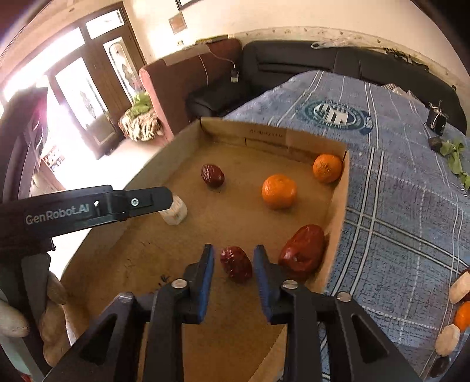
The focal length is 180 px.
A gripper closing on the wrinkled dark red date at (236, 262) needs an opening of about 0.021 m.
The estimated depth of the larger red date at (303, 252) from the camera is 0.116 m.
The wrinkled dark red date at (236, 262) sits 0.128 m from the camera.
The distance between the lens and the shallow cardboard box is 0.123 m.
